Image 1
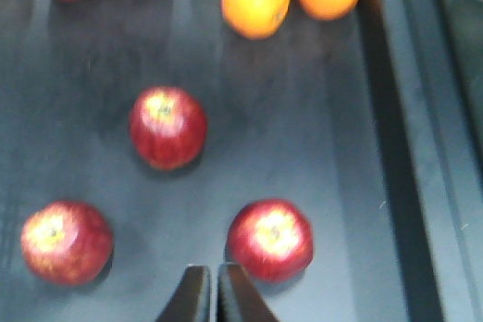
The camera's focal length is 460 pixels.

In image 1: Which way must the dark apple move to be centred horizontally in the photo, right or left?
right
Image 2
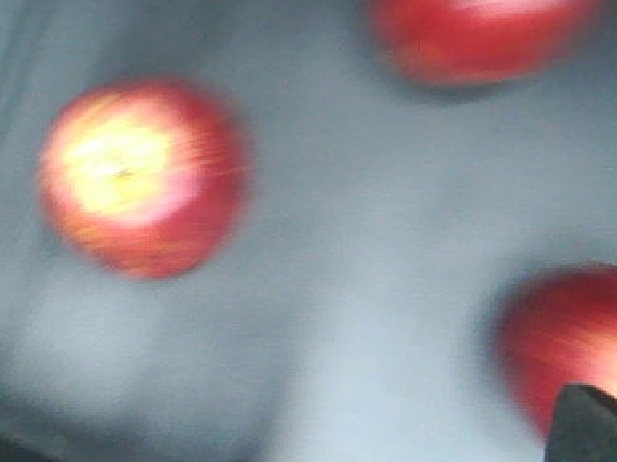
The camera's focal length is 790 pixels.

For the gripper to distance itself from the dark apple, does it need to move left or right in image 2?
right
